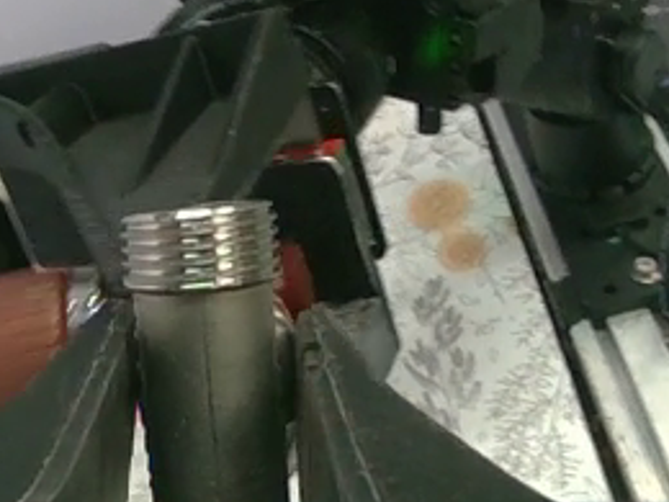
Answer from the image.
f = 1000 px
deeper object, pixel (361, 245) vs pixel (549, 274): pixel (549, 274)
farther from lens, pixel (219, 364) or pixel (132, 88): pixel (132, 88)
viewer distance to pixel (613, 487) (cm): 48
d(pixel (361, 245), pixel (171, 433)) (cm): 13
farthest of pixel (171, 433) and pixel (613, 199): pixel (613, 199)
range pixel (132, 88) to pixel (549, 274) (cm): 36
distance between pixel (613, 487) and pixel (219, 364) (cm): 40
